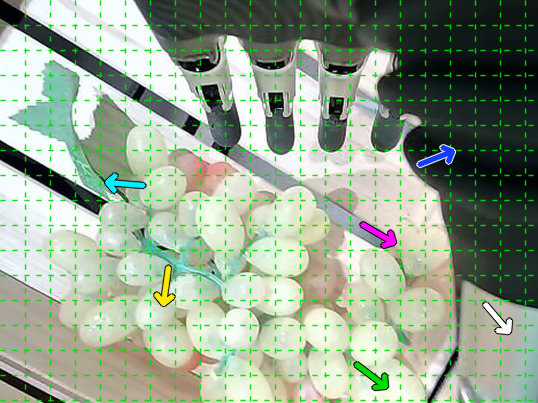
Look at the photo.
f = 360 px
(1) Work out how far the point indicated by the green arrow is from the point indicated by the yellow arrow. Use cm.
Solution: Around 12.4 cm, point to point.
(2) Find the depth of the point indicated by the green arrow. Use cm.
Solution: Maybe 18.0 cm.
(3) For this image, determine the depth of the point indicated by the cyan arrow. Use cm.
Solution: Approximately 24.5 cm.
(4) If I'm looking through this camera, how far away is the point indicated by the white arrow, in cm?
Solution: Approximately 6.2 cm.
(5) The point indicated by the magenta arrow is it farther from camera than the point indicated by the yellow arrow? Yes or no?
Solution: Yes.
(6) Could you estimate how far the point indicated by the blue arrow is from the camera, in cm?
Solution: The depth is 5.9 cm.
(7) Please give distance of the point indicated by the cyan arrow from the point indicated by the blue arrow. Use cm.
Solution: My estimate is 22.9 cm.
